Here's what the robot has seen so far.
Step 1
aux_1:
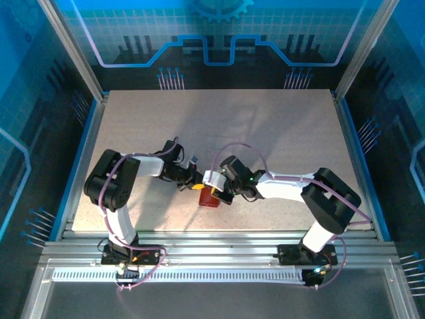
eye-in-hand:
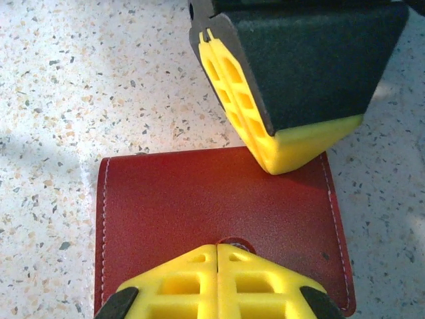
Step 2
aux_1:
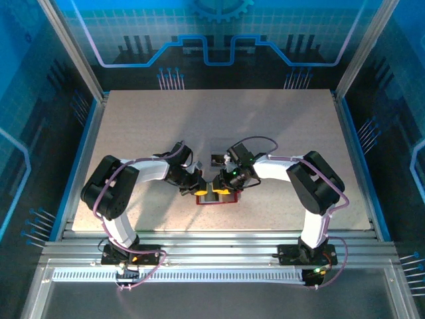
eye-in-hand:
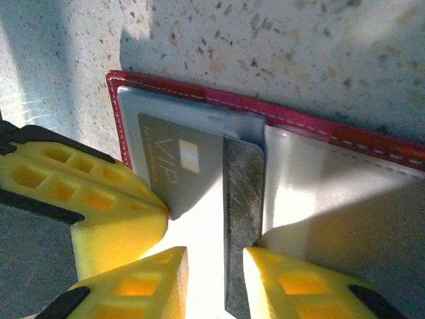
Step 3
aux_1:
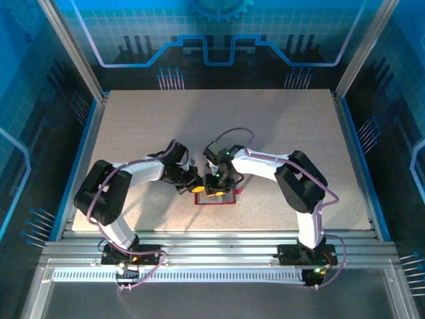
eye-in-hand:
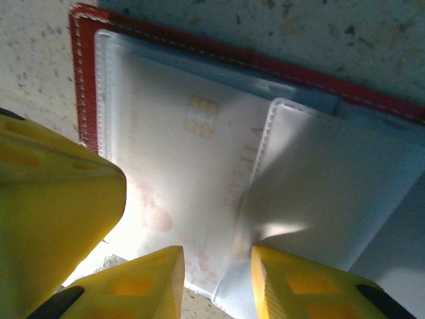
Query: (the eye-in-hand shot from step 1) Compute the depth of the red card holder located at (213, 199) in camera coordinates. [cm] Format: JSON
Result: {"value_cm": 12.1}
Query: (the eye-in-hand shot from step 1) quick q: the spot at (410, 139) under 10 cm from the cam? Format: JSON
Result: {"value": false}
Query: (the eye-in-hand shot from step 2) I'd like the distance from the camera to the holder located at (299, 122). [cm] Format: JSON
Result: {"value_cm": 6.4}
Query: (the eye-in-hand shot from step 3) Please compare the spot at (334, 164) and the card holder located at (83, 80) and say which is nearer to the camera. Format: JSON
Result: {"value": "spot at (334, 164)"}
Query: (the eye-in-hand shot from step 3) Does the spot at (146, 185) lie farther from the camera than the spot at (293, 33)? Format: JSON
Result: {"value": true}
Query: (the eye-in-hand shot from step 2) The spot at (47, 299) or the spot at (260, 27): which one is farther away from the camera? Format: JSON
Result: {"value": "spot at (47, 299)"}
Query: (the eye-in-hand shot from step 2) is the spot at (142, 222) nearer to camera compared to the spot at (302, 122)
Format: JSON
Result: {"value": false}
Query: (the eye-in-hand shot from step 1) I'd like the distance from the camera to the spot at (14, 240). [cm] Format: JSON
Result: {"value_cm": 12.4}
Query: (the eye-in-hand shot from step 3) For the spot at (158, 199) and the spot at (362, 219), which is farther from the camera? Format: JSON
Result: {"value": "spot at (158, 199)"}
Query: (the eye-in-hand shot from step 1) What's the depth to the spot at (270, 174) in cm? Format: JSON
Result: {"value_cm": 12.5}
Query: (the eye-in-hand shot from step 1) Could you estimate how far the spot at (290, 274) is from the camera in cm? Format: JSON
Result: {"value_cm": 6.8}
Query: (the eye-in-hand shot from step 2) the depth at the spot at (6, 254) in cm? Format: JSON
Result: {"value_cm": 8.0}
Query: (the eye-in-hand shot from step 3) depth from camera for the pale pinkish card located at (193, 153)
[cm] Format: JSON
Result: {"value_cm": 8.3}
